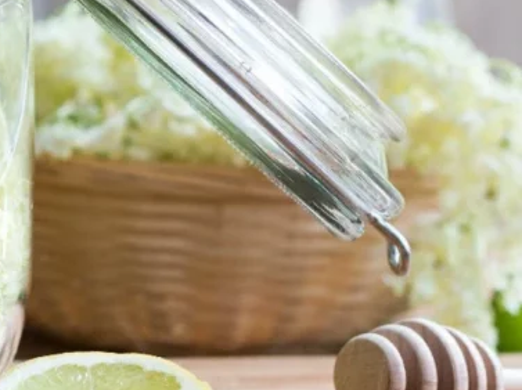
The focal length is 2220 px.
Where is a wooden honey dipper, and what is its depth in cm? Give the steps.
Position in the image: (421, 379)
Opposite edges: (335, 375), (521, 386)
Apparent span = sqrt((521 - 335)^2 + (386 - 375)^2) = 186 px
Real span: about 5.2 cm
Distance from the camera = focal length * real span / apparent span = 2220 * 5.2 / 186 = 62.1 cm
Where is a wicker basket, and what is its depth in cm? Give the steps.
Position in the image: (197, 262)
Opposite edges: (33, 242), (399, 300)
Apparent span = sqrt((399 - 33)^2 + (300 - 242)^2) = 371 px
Real span: about 12.7 cm
Distance from the camera = focal length * real span / apparent span = 2220 * 12.7 / 371 = 76.0 cm
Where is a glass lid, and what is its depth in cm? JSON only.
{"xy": [230, 56], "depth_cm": 60.9}
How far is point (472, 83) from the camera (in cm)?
75.4
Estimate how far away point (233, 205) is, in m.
0.746
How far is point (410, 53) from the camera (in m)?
0.764
